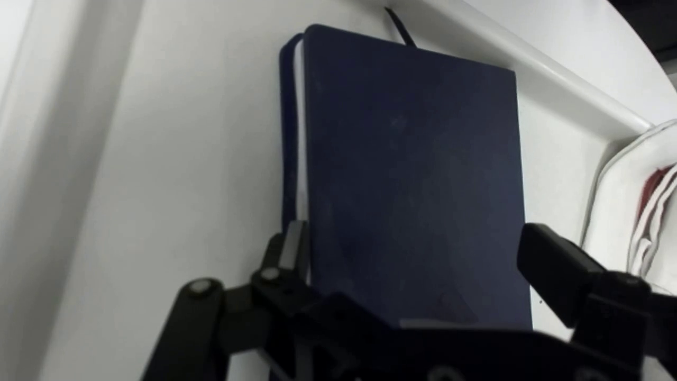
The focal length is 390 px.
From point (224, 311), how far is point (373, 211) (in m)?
0.082

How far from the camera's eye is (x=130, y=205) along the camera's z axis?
14.6cm

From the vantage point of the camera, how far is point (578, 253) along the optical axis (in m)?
0.134

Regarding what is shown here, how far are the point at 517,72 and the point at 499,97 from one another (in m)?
0.035

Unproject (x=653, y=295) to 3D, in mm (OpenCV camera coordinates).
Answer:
(94, 31, 116)

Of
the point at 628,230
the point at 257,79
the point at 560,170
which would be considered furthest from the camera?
the point at 628,230

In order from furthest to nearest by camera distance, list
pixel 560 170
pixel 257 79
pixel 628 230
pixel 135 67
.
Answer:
pixel 628 230, pixel 560 170, pixel 257 79, pixel 135 67

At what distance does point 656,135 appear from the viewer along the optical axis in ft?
0.961

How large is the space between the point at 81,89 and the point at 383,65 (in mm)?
122

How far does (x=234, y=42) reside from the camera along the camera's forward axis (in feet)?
0.554

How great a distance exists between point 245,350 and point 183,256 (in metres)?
0.056

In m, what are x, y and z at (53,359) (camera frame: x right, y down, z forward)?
(-0.098, 0.057, 0.133)

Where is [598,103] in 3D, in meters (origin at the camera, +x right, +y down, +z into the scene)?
(0.174, -0.059, 0.261)

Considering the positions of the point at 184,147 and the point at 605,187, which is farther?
the point at 605,187

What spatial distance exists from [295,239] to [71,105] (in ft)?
0.299

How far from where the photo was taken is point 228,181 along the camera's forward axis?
0.540 feet

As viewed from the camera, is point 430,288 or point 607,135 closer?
point 430,288

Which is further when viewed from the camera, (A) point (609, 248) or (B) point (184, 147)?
(A) point (609, 248)

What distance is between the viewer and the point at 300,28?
184 mm

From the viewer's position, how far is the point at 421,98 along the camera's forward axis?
18.8 centimetres

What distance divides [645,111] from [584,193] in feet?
0.450

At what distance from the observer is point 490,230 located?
7.87 inches

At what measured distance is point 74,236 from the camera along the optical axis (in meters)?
0.137
